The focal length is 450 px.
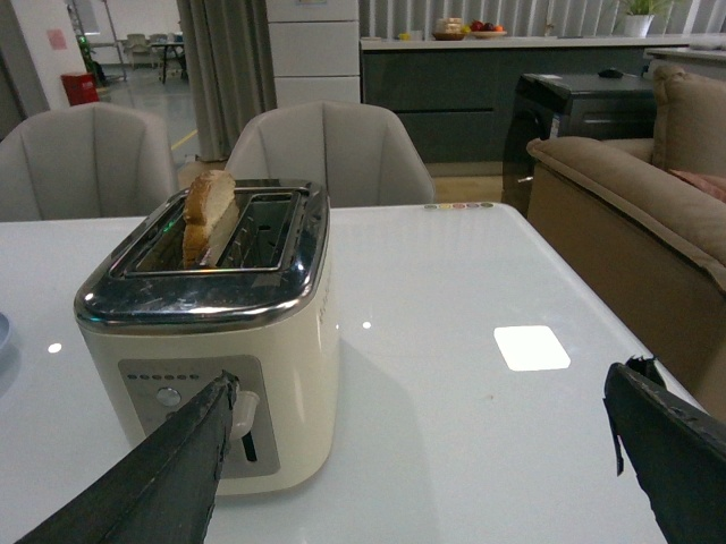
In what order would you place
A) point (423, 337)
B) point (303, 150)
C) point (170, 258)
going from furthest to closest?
point (303, 150) > point (423, 337) > point (170, 258)

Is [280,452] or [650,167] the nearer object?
[280,452]

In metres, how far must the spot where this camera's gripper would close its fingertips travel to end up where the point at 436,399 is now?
0.37

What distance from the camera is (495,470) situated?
38.0 cm

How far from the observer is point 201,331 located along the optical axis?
246 mm

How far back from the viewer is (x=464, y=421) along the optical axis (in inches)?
16.76

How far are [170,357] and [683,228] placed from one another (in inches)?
44.81

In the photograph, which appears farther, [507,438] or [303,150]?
[303,150]

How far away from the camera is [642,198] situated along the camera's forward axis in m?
1.16

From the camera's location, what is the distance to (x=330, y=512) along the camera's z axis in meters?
0.35

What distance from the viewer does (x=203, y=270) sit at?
28.4 cm

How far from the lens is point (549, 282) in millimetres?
636

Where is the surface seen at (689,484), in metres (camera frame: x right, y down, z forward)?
(0.056, 0.036, 0.077)

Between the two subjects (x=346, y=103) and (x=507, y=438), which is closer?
(x=507, y=438)

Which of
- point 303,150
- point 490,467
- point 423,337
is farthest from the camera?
point 303,150

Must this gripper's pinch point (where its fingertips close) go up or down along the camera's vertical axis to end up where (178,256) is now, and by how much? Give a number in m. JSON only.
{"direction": "up", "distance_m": 0.038}

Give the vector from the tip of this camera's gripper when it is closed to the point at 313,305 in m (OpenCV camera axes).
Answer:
(-0.039, -0.005, 0.181)

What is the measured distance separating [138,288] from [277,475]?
156 millimetres

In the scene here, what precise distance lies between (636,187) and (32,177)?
4.931ft

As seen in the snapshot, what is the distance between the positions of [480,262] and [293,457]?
46.9 centimetres

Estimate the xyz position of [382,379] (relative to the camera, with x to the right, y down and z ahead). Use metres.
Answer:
(0.020, 0.107, 0.477)

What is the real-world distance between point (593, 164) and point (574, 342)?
3.565 ft

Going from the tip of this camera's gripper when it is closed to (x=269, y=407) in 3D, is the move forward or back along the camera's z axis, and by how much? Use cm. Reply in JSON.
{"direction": "forward", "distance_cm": 17.6}

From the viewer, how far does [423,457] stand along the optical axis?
39.2 cm

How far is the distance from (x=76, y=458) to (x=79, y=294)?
0.696ft

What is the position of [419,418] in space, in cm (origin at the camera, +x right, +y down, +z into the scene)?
(5.2, 13.5, 42.9)

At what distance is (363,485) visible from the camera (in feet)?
1.21
